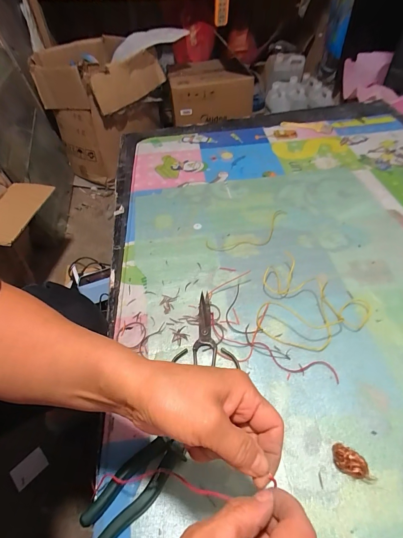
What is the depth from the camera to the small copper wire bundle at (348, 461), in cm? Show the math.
Opposite edges: (332, 452), (369, 473)
True span parallel to the image plane ≈ 5.4 cm
Span in the image = √((369 - 332)² + (473 - 452)²) = 43 px
Focal length ≈ 300 px
Depth = focal length · true span / span in the image = 300 · 5.4 / 43 = 37.7 cm
